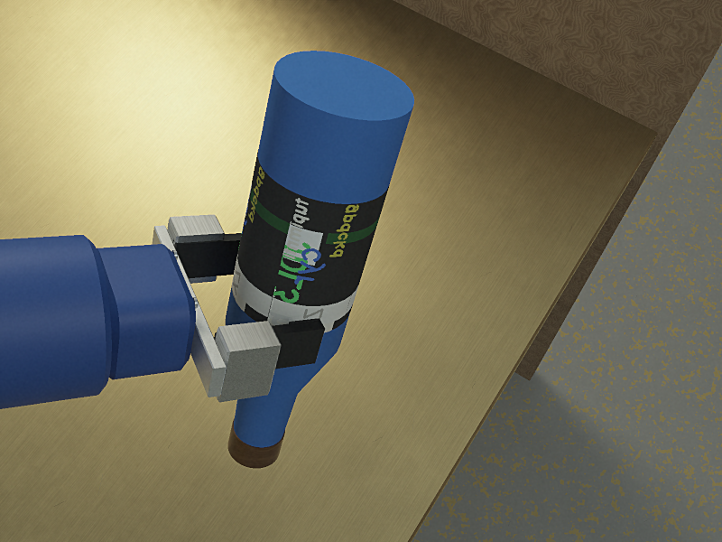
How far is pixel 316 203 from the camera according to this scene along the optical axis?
36.2 cm

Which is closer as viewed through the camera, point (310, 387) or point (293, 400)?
point (293, 400)

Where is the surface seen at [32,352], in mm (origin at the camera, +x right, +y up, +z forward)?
(-129, -32, 341)

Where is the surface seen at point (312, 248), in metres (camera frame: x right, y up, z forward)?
(-0.021, 0.010, 0.375)

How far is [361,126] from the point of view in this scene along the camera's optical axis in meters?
0.341

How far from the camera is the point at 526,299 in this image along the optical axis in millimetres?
756

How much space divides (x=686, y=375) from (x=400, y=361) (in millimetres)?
911

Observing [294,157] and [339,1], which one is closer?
[294,157]

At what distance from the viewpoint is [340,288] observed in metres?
0.397

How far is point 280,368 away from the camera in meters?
0.402

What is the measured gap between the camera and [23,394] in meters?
0.351

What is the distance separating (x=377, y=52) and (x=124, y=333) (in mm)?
582

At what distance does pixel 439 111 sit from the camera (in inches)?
33.26

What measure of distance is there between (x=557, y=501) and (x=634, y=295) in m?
0.401

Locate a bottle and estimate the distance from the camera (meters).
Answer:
[311,217], 0.366 meters

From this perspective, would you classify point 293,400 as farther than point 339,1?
No

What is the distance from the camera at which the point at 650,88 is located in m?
0.800

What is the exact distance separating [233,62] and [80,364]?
1.874ft
